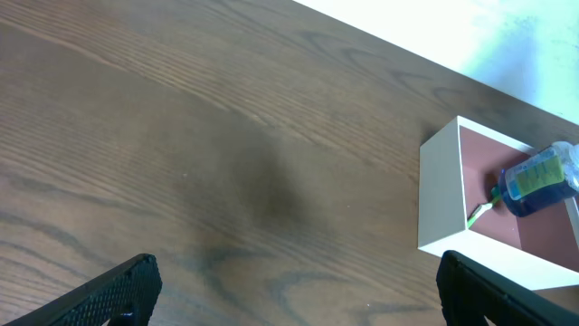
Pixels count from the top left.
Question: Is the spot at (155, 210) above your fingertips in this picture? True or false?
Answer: True.

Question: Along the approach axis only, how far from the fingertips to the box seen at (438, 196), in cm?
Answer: 29.4 cm forward.

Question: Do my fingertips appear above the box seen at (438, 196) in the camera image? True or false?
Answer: False.

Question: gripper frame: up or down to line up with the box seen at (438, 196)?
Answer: Down.

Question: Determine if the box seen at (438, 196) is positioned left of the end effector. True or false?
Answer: false

